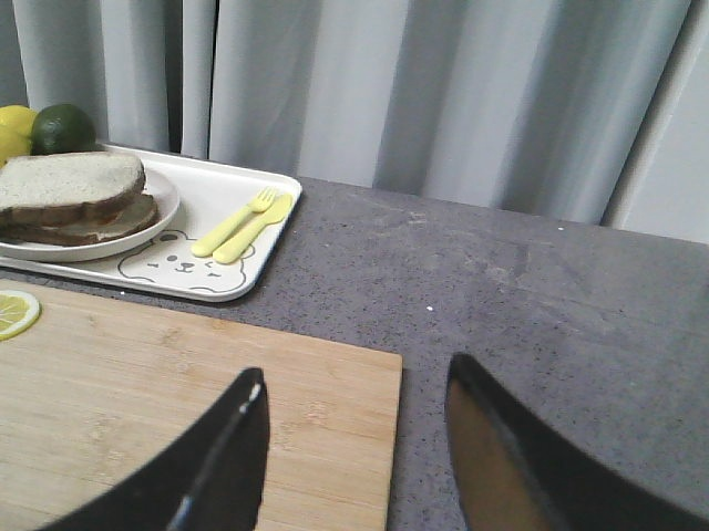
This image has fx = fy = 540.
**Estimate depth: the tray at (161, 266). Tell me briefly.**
The tray at (161, 266) sits 19.8in from the camera.

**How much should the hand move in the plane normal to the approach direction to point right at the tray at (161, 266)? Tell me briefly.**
It's 7.1in left and 4.6in down in the gripper's frame.

